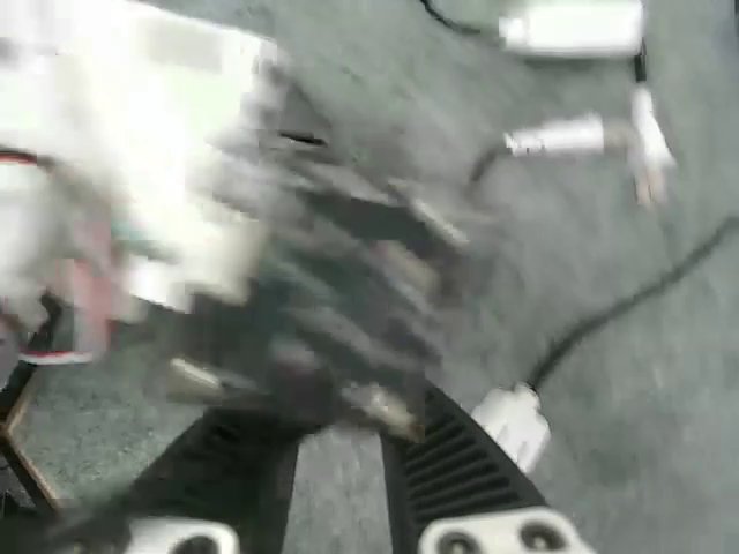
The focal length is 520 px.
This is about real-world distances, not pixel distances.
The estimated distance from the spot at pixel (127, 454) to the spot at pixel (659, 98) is 30.5 cm.
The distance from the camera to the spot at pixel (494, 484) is 8.6 cm.
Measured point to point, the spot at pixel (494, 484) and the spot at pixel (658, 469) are 22.7 cm apart.
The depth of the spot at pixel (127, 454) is 24.2 cm.
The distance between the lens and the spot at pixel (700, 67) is 25.8 cm.
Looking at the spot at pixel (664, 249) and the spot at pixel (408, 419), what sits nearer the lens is the spot at pixel (408, 419).
